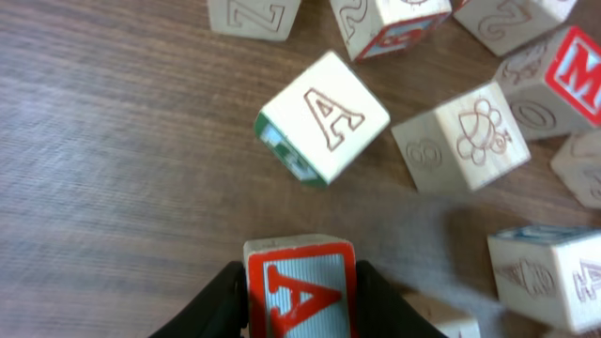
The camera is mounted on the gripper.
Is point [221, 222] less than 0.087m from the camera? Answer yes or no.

no

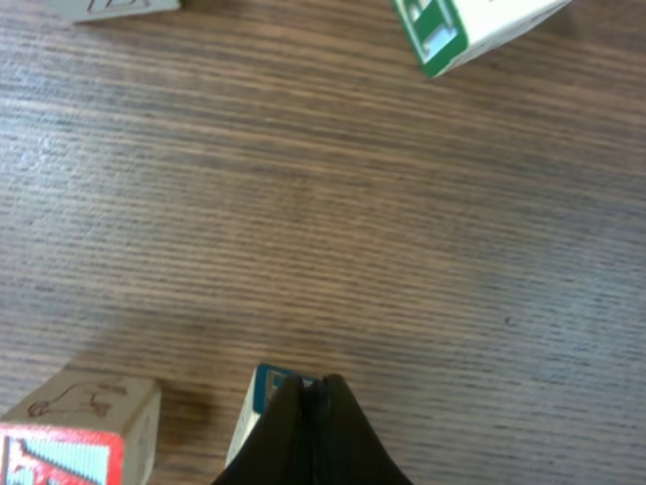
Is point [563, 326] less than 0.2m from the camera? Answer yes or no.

yes

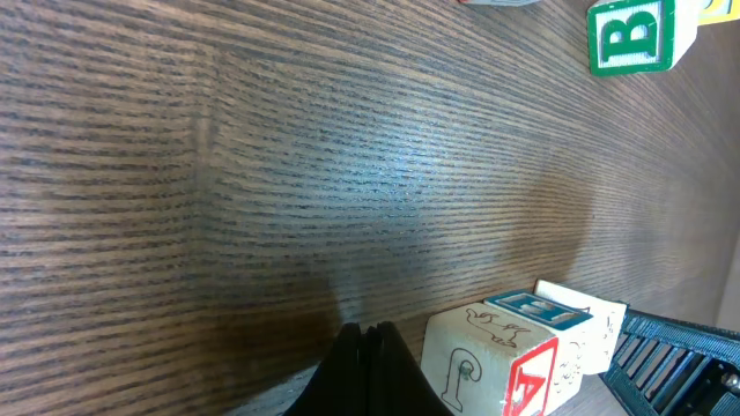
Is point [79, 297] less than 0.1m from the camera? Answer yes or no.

yes

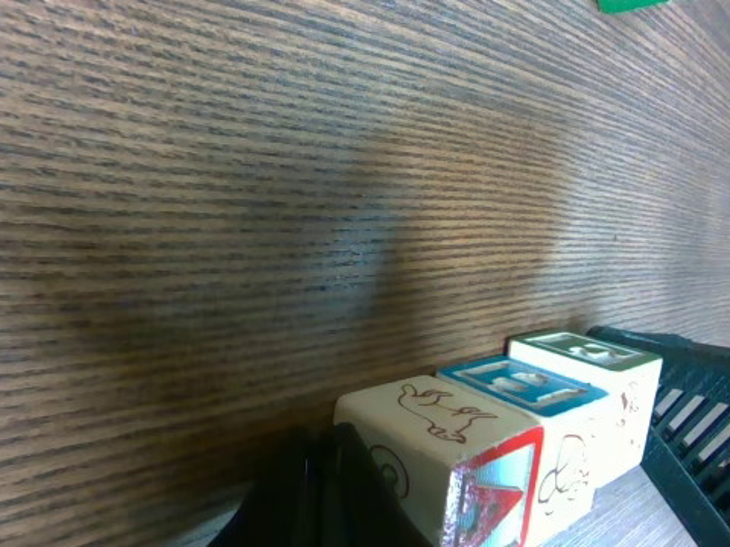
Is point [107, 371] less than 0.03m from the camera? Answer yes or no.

no

